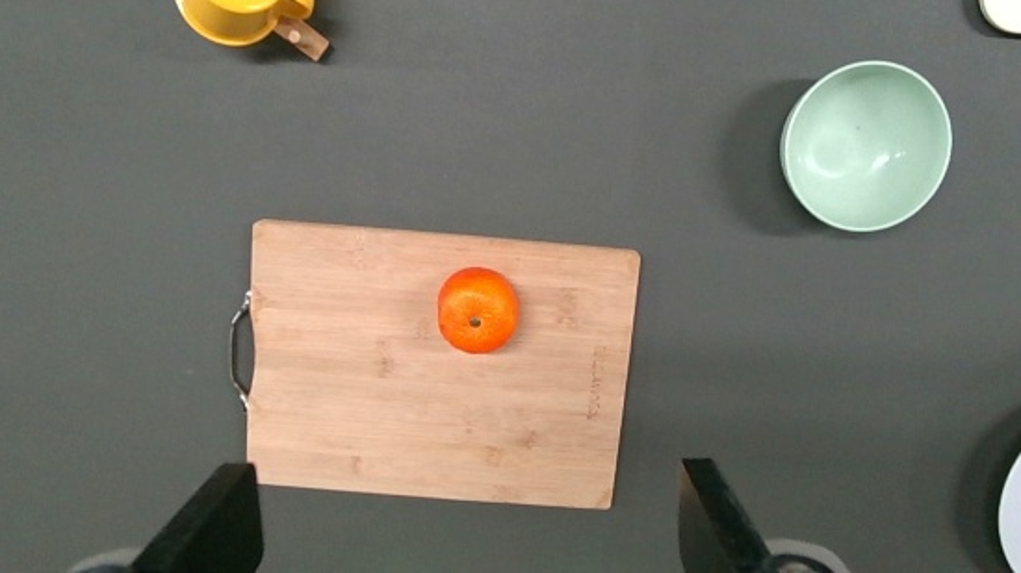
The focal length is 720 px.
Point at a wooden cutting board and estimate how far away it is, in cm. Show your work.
Pixel: (366, 403)
Endpoints: (254, 350), (626, 381)
Apparent size = sqrt((626 - 254)^2 + (381 - 350)^2) = 373 px
Real size: about 32.9 cm
Depth = focal length * real size / apparent size = 720 * 32.9 / 373 = 63.5 cm
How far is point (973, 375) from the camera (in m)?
0.654
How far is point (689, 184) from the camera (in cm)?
62.4
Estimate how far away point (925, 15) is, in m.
0.606
